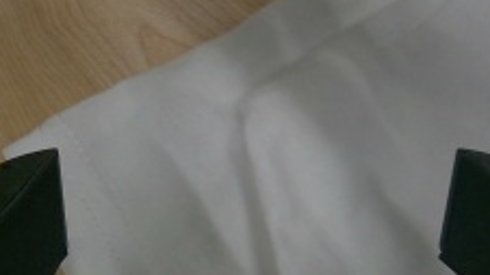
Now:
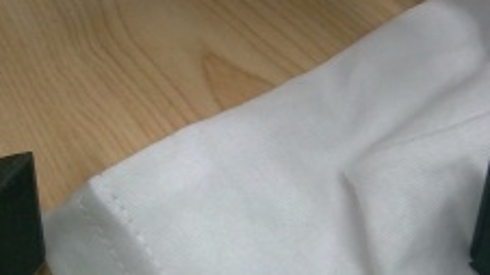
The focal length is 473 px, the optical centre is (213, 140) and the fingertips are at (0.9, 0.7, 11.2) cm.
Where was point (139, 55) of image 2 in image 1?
[91, 29]
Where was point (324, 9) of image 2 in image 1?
out of view
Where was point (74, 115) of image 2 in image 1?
[41, 78]
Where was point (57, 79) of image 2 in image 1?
[29, 51]
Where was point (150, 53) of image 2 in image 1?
[99, 27]
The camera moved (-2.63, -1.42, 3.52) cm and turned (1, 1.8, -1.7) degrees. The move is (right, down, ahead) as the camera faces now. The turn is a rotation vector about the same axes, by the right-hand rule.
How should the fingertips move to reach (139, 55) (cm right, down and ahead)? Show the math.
In image 1: (91, 29)
Lens distortion: small
Corrected for the turn = (91, 29) rotated by (-1, -1.8, 1.7) degrees = (79, 33)
Shift in x = 79 - 139 = -60 px
Pixels from centre = 79 - 213 = -134 px
Depth = (focal length * move right - pixels from centre * move ahead) / shift = (473 * (-2.63) - (-134) * 3.52) / (-60) = (-1243.99 - (-471.68)) / (-60) = -772.31 / (-60) = 12.9 cm
Right of the camera = (x - centre x) * depth / focal length = (139 - 213) * 12.9 / 473 = -2.0 cm
Down from the camera = (y - centre y) * depth / focal length = (55 - 140) * 12.9 / 473 = -2.3 cm
Offset = (right, down, depth) - fingertips = (-2.0, -2.3, 12.9) - (0.9, 0.7, 11.2) = (-2.9, -3.0, 1.7) cm
Would closing now pinch that exact spot? no
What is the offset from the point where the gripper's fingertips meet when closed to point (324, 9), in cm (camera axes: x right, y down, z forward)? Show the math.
In image 1: out of view, so can't triangulate
Depth ≈ 13.2 cm
Right of the camera = (x - centre x) * depth / focal length = (324 - 213) * 13.2 / 473 = 3.1 cm
Down from the camera = (y - centre y) * depth / focal length = (9 - 140) * 13.2 / 473 = -3.7 cm
Offset = (right, down, depth) - fingertips = (3.1, -3.7, 13.2) - (0.9, 0.7, 11.2) = (2.2, -4.4, 2.0) cm
Would closing now pinch that exact spot? no
